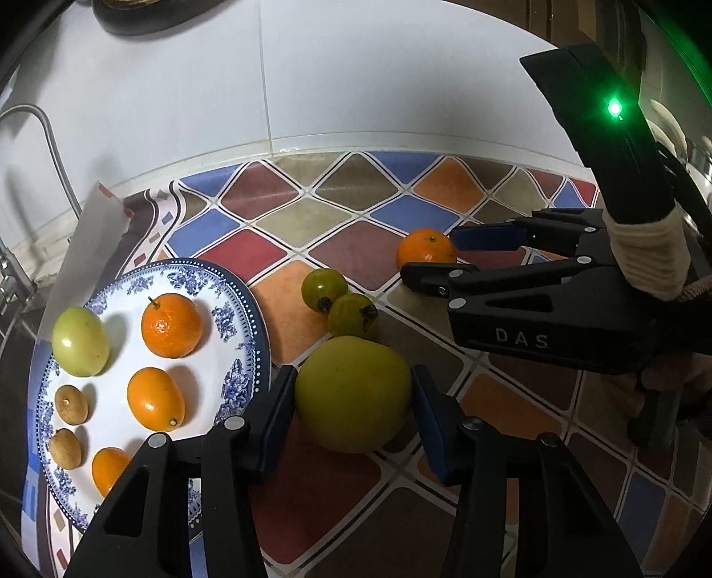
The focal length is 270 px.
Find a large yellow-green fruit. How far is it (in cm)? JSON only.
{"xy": [352, 392], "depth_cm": 9.2}
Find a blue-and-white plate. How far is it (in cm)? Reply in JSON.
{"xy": [226, 370], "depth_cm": 13.5}
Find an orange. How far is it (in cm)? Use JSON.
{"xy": [171, 326], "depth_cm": 12.9}
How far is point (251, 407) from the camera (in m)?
0.08
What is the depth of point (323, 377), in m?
0.10
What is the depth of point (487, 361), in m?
0.15
